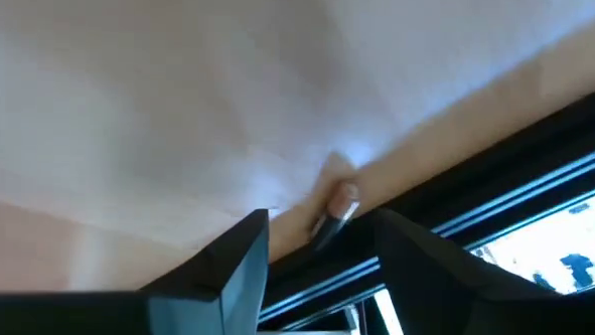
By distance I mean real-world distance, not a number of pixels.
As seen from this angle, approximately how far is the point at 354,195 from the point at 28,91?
0.11 m

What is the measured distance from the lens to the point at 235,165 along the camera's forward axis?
4.27 inches

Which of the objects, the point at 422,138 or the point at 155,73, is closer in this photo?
the point at 155,73

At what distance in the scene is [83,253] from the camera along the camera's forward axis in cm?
12.2

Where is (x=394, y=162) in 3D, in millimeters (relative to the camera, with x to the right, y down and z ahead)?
(38, -2, 131)

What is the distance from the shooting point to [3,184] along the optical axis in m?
0.09

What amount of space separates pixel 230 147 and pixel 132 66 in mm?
37

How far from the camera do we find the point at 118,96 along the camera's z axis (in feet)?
0.25

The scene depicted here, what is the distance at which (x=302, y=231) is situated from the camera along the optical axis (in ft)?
0.52

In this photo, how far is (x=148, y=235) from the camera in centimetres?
12.6

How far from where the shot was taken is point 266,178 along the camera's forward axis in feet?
0.39

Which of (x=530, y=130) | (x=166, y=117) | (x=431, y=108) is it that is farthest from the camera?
(x=530, y=130)

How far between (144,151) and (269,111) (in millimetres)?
37

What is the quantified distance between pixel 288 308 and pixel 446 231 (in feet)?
0.30

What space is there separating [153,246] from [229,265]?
0.08 m

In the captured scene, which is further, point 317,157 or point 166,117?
point 317,157

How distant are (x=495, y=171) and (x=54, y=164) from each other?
0.16 meters

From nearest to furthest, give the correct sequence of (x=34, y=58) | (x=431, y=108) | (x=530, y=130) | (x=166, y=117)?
(x=34, y=58), (x=166, y=117), (x=431, y=108), (x=530, y=130)

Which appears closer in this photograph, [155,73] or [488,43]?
[155,73]

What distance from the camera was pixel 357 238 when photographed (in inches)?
6.25

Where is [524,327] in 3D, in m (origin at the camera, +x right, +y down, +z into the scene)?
(0.035, 0.025, 0.051)

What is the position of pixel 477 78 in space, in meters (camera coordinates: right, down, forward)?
(0.060, -0.029, 0.109)

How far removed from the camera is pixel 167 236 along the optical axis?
130 millimetres
